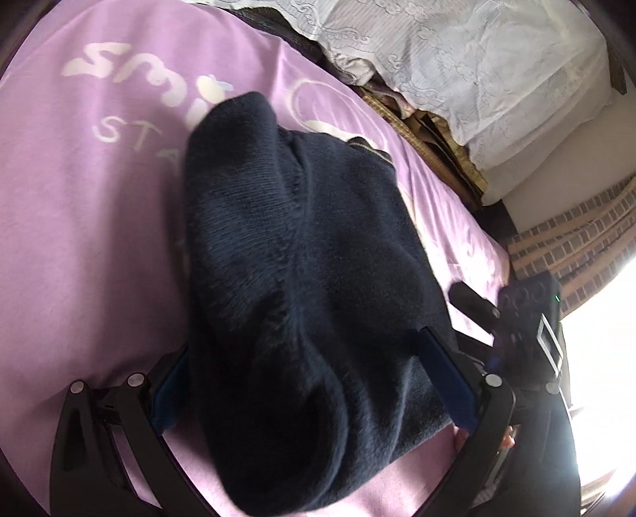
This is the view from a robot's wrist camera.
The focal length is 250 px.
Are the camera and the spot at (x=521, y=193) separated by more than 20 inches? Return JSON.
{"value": true}
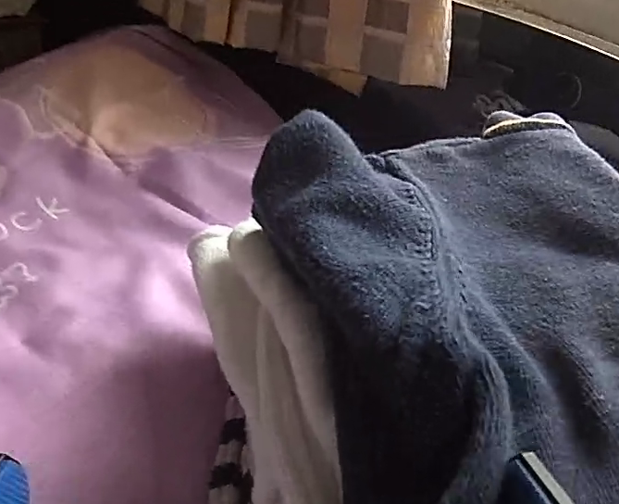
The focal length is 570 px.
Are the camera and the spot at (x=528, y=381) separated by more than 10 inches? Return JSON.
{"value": false}
